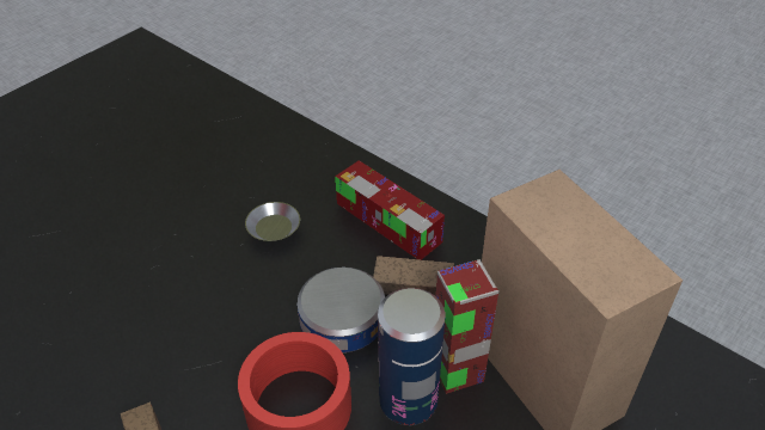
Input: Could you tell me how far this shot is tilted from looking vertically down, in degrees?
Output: 45°
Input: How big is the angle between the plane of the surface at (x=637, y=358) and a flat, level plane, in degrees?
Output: 90°
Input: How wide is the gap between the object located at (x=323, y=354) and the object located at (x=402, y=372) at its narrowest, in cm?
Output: 2.5 cm
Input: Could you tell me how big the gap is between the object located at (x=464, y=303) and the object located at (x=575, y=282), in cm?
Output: 1.2 cm
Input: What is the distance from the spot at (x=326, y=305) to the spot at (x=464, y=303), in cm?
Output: 16.9 cm
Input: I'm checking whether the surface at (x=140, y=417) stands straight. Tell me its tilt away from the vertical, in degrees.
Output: 90°
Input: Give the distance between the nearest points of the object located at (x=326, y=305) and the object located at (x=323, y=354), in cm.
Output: 1.4 cm
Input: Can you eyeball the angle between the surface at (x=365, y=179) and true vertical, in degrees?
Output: 90°
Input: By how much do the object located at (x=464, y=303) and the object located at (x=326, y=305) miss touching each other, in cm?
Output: 5.7 cm
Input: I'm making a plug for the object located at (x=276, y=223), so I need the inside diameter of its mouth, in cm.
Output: 5.8 cm
